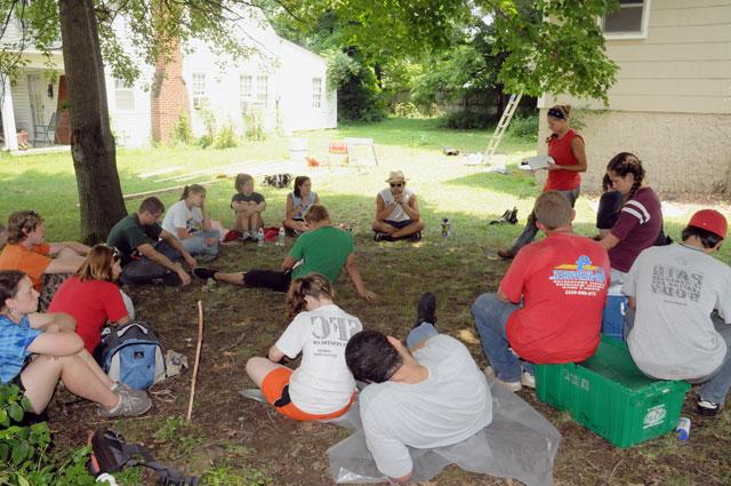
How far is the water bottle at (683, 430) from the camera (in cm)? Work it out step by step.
Edge pixels: (685, 416), (681, 440)
Actual size ≈ 16.4 cm
Size in pixels = √((685 − 681)² + (440 − 416)²) = 24 px
Focal length ≈ 590 px
Distance = focal length × actual size ÷ size in pixels = 590 × 16.4 ÷ 24 = 403.2 cm
